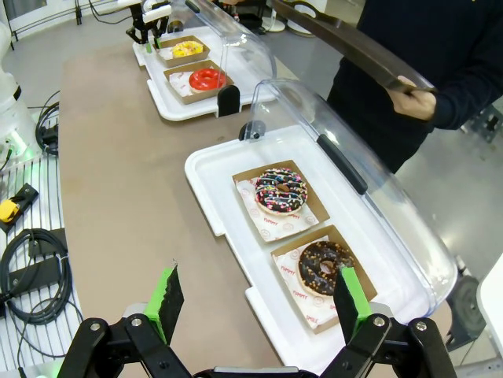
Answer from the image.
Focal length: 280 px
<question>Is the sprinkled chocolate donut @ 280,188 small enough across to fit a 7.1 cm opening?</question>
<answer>No.</answer>
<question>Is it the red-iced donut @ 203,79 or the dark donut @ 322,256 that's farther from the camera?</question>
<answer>The red-iced donut.</answer>
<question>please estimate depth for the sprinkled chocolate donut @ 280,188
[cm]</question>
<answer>49.6 cm.</answer>
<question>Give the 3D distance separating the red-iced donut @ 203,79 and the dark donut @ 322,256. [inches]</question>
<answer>19.9 in.</answer>
